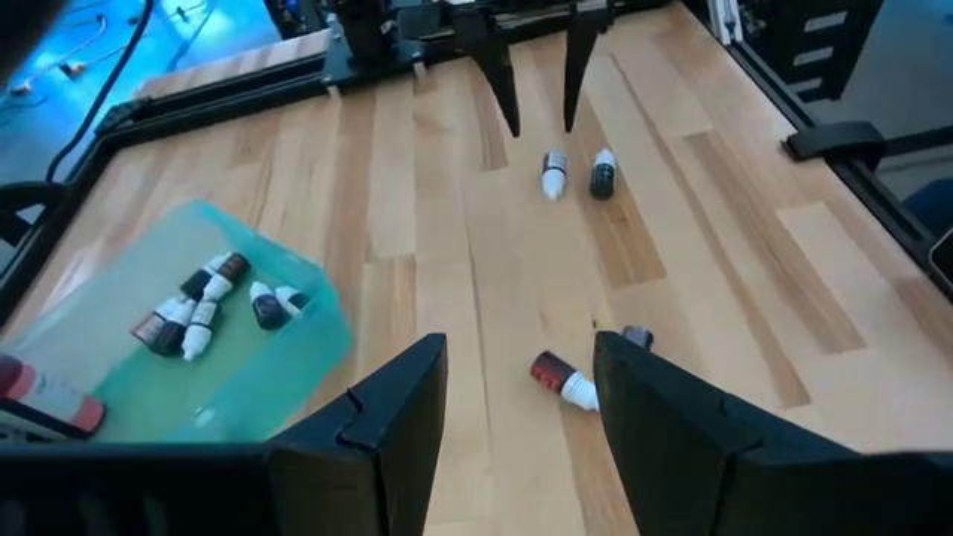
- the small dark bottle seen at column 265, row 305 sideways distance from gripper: left by 17cm
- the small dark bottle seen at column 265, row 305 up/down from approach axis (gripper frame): down by 9cm
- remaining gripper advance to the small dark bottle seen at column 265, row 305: 24cm
